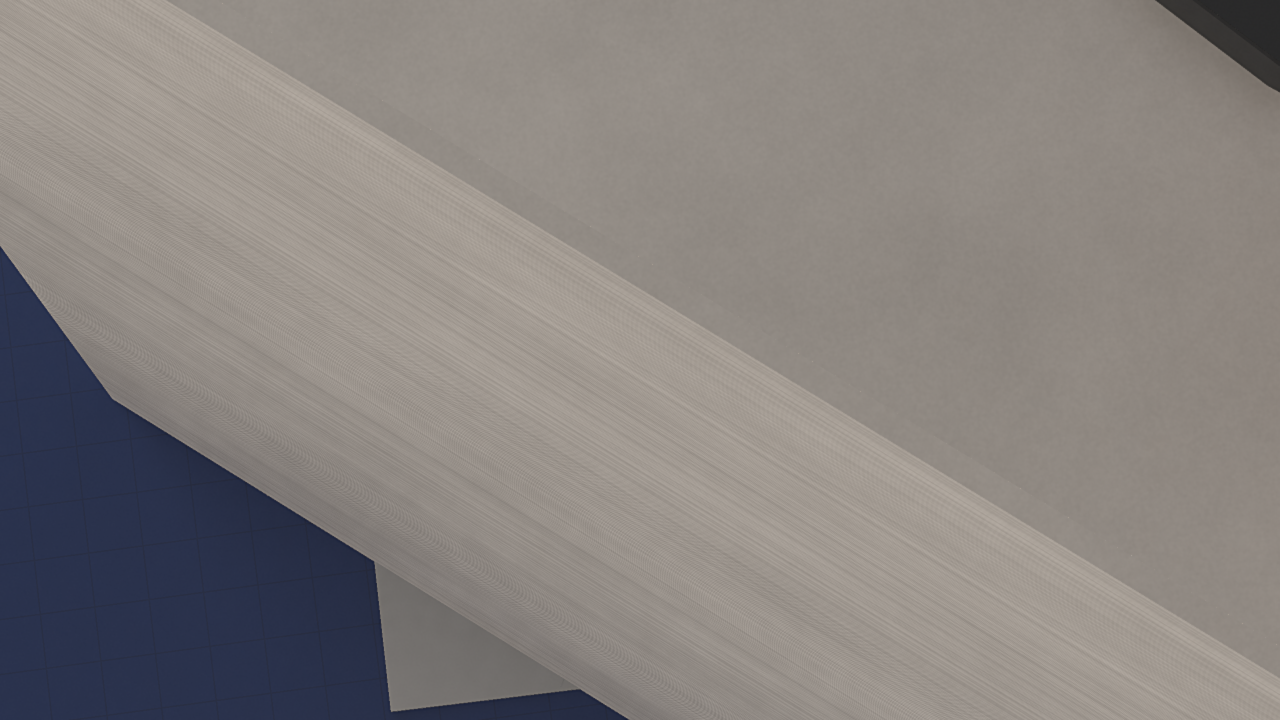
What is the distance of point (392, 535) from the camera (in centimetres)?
117.8

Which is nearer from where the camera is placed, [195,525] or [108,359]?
[108,359]

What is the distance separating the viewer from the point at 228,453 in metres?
1.240

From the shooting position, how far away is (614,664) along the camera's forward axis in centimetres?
114.8

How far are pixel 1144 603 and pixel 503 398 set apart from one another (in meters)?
0.216

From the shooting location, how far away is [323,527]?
1.284 m

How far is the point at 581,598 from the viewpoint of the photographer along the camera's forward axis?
104.1 centimetres

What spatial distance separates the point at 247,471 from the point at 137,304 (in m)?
0.250

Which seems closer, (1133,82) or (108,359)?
(1133,82)

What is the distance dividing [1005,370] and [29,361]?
737mm

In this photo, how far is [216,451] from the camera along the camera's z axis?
1.257 meters

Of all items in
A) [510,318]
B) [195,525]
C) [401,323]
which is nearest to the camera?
[510,318]

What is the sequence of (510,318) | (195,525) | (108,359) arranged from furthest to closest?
(195,525), (108,359), (510,318)

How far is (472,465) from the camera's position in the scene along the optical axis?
91.9 cm

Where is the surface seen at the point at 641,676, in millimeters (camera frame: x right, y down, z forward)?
(0, 86, 1135)

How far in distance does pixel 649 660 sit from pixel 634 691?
0.104m

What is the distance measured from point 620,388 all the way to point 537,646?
1.766ft

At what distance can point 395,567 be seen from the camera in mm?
1266

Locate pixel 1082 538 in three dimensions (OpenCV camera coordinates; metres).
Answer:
(0.064, 0.026, 0.601)

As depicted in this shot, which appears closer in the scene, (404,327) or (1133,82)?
(1133,82)

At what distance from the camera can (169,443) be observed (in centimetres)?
129.7

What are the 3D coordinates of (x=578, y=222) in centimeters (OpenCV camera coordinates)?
(-0.9, -2.0, 60.9)

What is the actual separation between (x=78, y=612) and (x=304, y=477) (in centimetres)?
14.7
